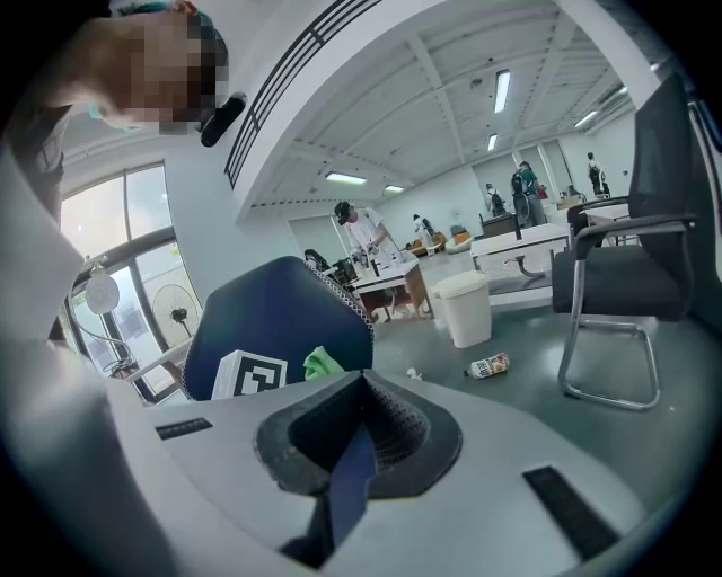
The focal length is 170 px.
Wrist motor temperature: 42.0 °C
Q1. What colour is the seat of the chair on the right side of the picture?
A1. Black

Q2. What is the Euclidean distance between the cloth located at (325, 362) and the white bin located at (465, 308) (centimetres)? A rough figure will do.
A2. About 86cm

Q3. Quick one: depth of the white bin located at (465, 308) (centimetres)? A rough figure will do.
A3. About 86cm

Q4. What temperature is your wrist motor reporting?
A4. My wrist motor is reporting 42.0 °C.

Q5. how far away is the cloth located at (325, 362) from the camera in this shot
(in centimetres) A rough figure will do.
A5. About 29cm

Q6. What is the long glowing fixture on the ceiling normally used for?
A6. Lighting the room

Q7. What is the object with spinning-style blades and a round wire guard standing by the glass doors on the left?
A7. It is a fan.

